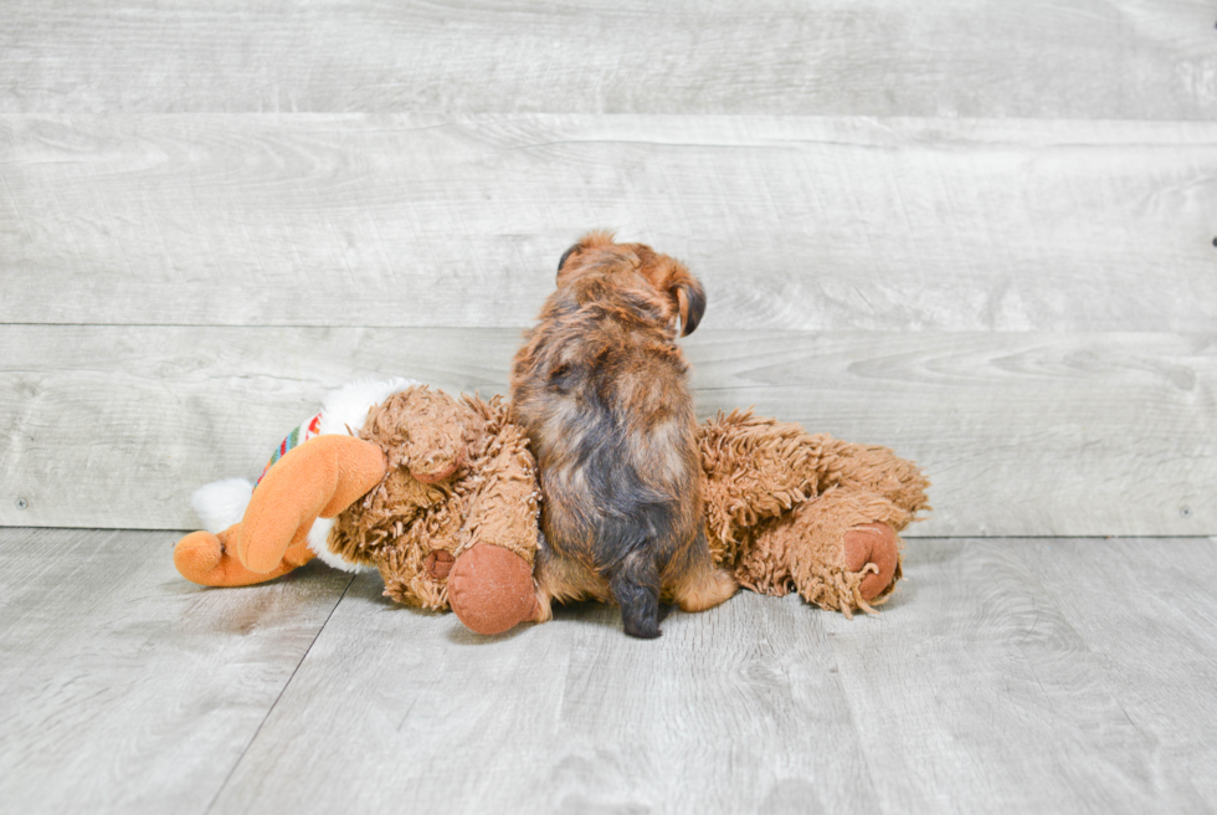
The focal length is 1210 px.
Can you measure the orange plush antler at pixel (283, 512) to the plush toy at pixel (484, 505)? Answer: 0.111 m
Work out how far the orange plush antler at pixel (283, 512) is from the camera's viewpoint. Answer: 0.654 m
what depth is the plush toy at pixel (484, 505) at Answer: 0.688 m
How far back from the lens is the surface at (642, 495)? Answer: 0.675 m
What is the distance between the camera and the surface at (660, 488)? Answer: 0.680 m
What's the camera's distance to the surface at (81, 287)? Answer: 0.824 m
